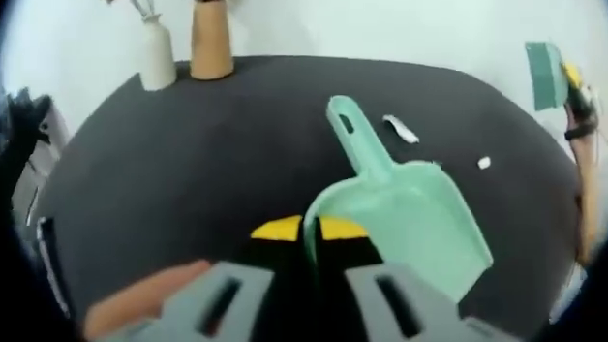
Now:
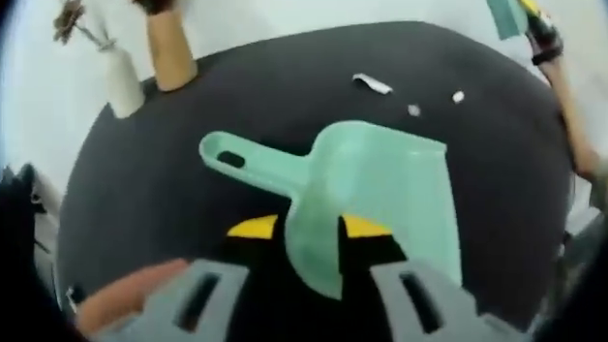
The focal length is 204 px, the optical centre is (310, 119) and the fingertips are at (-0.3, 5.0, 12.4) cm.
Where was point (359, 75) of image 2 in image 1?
[389, 117]
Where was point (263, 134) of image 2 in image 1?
[284, 149]
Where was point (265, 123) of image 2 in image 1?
[287, 140]
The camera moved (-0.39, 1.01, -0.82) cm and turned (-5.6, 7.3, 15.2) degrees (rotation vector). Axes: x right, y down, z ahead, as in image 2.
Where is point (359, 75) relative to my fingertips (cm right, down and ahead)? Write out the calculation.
Match in image 1: (389, 117)
Lens distortion: small
Corrected for the turn = (389, 117) rotated by (5.6, -7.3, -15.2) degrees = (356, 81)
Parallax in y = 81 - 75 = 6 px, too small to triangulate
Depth ≈ 27.9 cm
Right of the camera ≈ 7.0 cm
Down from the camera ≈ -6.4 cm
Offset = (right, down, depth) - fingertips = (7.0, -6.4, 27.9) - (-0.3, 5.0, 12.4) = (7.3, -11.4, 15.5) cm
Would closing now pinch that exact spot? no
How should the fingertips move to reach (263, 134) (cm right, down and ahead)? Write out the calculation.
Match in image 1: (284, 149)
Lens distortion: small
Corrected for the turn = (284, 149) rotated by (5.6, -7.3, -15.2) degrees = (264, 139)
Parallax in y = 139 - 134 = 5 px, too small to triangulate
Depth ≈ 20.2 cm
Right of the camera = (x - centre x) * depth / focal length = (263 - 310) * 20.2 / 204 = -4.7 cm
Down from the camera = (y - centre y) * depth / focal length = (134 - 119) * 20.2 / 204 = 1.5 cm
Offset = (right, down, depth) - fingertips = (-4.7, 1.5, 20.2) - (-0.3, 5.0, 12.4) = (-4.4, -3.5, 7.8) cm
Would closing now pinch that exact spot? no
